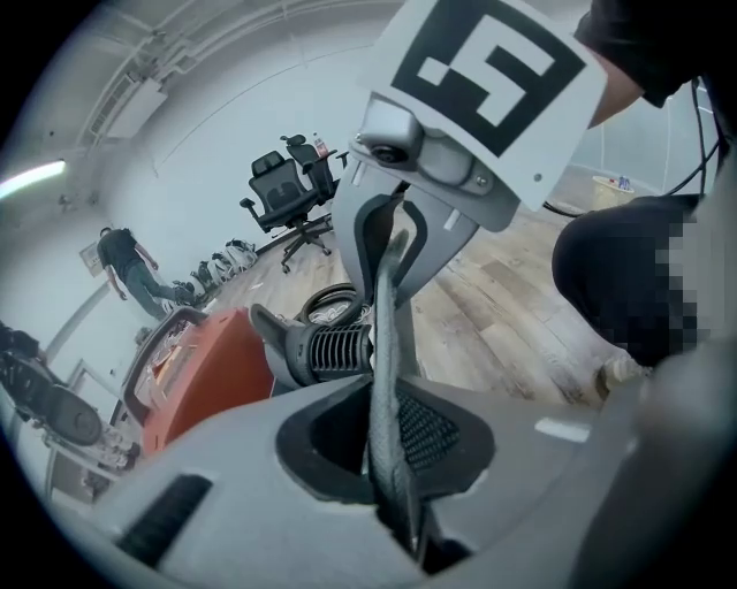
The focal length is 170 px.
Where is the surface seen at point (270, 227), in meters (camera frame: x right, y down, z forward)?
(-0.905, -0.580, 1.351)

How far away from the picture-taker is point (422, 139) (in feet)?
0.219

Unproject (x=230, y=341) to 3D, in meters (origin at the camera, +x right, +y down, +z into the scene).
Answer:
(-0.135, 0.046, 0.135)

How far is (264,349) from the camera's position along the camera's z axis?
16.4 cm

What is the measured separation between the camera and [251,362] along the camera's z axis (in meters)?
0.143

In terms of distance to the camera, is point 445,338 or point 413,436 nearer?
point 413,436

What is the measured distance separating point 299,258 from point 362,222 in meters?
1.631

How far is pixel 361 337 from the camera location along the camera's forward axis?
0.138 meters

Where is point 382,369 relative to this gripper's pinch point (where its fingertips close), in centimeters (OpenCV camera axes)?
(-0.1, -0.2, -0.1)

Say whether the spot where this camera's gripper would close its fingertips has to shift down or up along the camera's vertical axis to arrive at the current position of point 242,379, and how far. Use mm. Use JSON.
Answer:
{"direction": "down", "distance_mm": 25}

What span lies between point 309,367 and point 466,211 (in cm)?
16.7

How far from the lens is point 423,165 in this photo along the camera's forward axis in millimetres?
76

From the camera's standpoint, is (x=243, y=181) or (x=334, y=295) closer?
(x=334, y=295)

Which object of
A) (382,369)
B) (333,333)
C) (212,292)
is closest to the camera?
(382,369)

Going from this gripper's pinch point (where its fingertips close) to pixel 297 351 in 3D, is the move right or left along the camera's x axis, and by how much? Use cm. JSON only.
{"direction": "left", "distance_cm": 7.6}

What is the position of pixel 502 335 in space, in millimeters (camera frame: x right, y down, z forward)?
(400, 132, 456)

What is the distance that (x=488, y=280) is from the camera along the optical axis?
0.635 metres

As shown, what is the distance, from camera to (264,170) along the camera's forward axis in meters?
1.457

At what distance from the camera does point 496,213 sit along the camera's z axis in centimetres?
8.3

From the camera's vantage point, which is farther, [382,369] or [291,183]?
[291,183]

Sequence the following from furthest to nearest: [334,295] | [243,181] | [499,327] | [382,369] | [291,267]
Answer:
[243,181] → [291,267] → [334,295] → [499,327] → [382,369]

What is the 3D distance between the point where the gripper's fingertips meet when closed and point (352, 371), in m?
0.032

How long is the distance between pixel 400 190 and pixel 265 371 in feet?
0.655

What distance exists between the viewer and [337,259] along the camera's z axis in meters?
1.241

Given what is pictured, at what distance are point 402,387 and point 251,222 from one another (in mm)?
2938

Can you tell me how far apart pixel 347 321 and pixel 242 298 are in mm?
1388

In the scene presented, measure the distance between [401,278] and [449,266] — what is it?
0.733m
